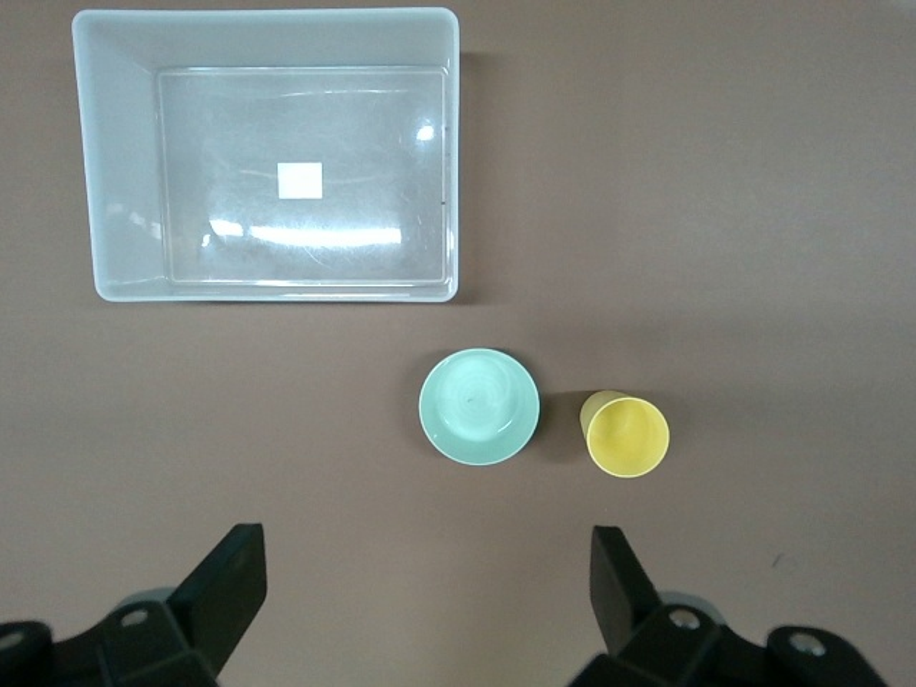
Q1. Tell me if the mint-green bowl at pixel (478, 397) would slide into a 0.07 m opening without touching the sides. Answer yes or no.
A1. no

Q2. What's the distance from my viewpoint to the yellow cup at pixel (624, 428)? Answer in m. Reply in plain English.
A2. The distance from the camera to the yellow cup at pixel (624, 428) comes out to 0.586 m.

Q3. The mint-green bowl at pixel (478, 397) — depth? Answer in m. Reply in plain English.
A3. From where the picture was taken, the mint-green bowl at pixel (478, 397) is about 0.596 m away.

